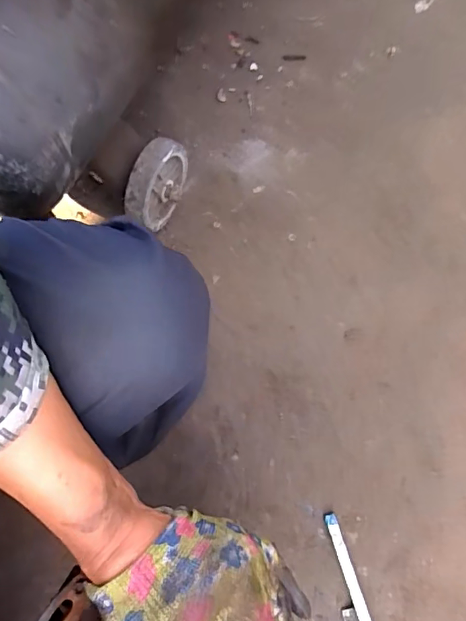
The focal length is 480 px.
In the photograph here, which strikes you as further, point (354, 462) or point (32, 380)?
point (354, 462)

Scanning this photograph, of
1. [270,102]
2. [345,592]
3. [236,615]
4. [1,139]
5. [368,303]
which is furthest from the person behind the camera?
[270,102]

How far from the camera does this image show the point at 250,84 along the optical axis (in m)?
0.758

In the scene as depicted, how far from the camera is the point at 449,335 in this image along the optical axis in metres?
0.627

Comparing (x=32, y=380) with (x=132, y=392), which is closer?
(x=32, y=380)

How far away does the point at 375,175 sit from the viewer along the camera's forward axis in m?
0.684

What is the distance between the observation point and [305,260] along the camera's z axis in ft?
2.179

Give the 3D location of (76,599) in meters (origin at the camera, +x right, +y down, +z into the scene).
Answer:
(-0.111, 0.205, 0.323)

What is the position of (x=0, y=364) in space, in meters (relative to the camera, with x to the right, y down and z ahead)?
(-0.125, 0.030, 0.252)

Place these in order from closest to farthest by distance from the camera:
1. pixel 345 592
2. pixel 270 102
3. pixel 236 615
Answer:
pixel 236 615
pixel 345 592
pixel 270 102

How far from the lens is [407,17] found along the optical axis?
75.9 centimetres

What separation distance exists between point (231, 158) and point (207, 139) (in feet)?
0.163

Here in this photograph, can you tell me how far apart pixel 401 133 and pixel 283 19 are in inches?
10.65

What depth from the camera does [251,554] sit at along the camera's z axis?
0.289 m

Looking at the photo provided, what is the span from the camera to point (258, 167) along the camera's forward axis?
0.710 metres

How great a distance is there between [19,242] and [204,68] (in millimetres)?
555

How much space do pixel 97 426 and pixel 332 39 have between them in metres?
0.694

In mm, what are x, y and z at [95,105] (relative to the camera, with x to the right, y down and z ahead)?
(-128, -187, 451)

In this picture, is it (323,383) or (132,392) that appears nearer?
(132,392)

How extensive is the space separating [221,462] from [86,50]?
0.457m

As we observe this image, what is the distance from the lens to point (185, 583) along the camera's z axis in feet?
0.858

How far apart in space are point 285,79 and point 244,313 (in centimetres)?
37.6

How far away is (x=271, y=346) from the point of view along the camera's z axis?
63.4 cm
